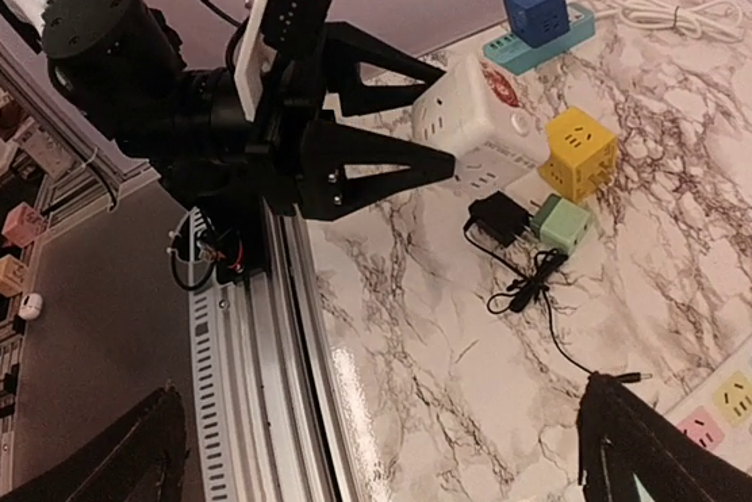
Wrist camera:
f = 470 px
Assuming the fingertips can cover 20 inches in a straight line, is the yellow cube at (583, 148) too far for them to reach?
no
Which sideways direction, as seen in the image, moves the gripper away from the black adapter?
left
Picture the gripper moving 17 inches forward the way it points: would its fingertips end up past the black adapter?
yes
